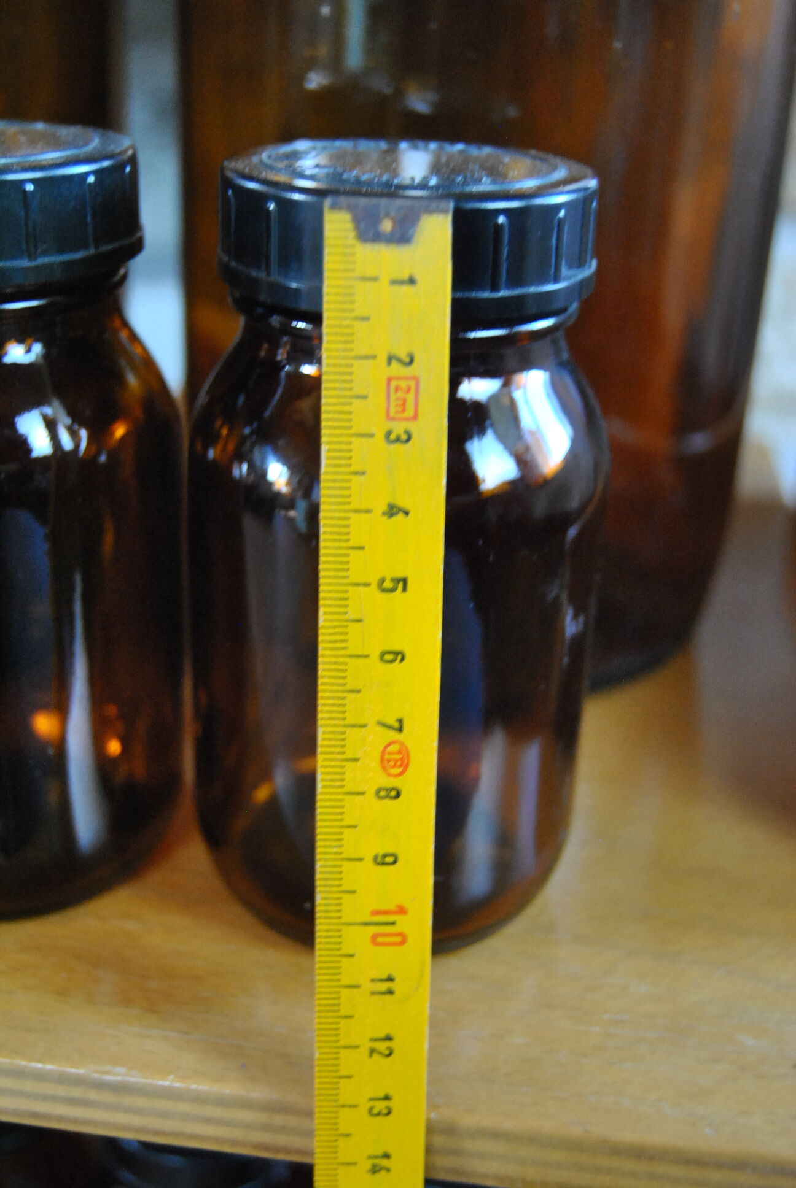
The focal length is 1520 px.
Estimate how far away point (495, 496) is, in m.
0.21
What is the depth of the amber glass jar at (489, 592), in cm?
23.8
